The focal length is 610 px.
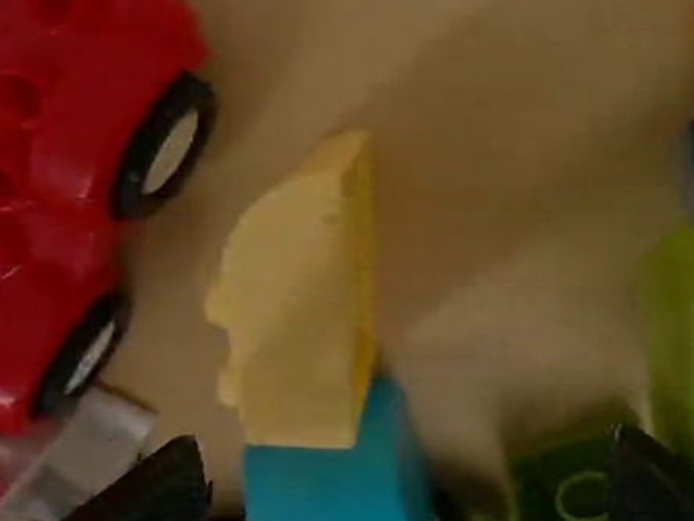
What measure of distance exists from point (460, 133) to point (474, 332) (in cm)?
4.2

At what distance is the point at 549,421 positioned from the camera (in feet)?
0.438

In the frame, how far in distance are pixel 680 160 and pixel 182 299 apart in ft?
0.346

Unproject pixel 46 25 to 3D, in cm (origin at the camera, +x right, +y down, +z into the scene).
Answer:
(-4.4, -3.4, 9.1)

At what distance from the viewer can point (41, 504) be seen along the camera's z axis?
0.131 metres

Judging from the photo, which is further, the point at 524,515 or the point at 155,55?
the point at 524,515

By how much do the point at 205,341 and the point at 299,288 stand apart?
2.07 inches

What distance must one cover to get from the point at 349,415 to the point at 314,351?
0.042 feet

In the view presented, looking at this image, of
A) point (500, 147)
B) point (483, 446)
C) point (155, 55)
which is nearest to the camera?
point (155, 55)

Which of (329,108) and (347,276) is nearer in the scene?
(347,276)

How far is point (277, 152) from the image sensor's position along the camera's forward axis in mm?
121

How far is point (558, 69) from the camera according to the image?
10.6 cm

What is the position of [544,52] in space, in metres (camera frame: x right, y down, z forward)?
(0.035, -0.037, 0.105)

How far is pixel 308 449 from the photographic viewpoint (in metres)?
0.123

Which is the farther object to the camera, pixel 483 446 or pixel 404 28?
pixel 483 446

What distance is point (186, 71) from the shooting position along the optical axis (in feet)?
0.318

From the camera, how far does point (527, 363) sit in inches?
5.09

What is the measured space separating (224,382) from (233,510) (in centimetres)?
6.5

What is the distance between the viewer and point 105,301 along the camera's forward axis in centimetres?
12.1

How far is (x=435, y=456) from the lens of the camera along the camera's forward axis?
142mm

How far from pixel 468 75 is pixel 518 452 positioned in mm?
83

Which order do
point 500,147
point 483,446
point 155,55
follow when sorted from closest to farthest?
point 155,55 → point 500,147 → point 483,446

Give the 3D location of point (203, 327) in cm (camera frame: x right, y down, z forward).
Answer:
(-3.1, 1.5, 13.9)
